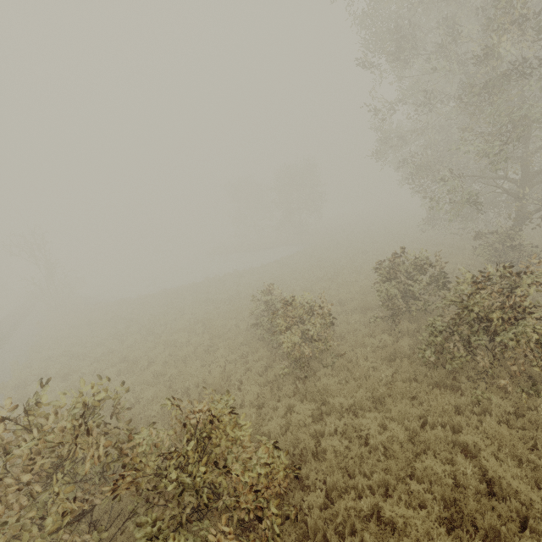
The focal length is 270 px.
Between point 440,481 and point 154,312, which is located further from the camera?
point 154,312

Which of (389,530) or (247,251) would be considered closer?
(389,530)

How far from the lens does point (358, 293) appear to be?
14.7 metres

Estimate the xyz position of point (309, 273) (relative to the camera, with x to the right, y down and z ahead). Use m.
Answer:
(2.88, 0.16, 20.28)

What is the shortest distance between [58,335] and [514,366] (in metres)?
24.3

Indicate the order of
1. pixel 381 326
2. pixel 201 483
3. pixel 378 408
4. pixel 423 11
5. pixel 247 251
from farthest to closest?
1. pixel 247 251
2. pixel 423 11
3. pixel 381 326
4. pixel 378 408
5. pixel 201 483

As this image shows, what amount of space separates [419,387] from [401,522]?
3.68m

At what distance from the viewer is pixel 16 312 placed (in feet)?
95.1

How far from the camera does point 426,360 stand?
7621 mm

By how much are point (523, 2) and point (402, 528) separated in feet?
43.8

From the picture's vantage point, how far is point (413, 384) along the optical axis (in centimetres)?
740

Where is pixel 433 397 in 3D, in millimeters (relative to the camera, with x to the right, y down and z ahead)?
(3848, 3004, 6430)

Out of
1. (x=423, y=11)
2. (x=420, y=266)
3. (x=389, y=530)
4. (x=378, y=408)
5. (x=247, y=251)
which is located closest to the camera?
(x=389, y=530)

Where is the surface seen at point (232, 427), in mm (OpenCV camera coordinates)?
(-665, 2698, 4680)

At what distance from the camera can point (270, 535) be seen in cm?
398

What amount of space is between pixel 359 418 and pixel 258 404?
3056 mm

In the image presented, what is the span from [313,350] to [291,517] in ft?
16.3

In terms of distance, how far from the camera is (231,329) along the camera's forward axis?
44.4 ft

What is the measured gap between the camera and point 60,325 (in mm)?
20641

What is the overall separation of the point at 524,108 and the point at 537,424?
986 cm

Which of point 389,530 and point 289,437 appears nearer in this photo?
point 389,530

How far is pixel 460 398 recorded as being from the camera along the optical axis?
6723 millimetres
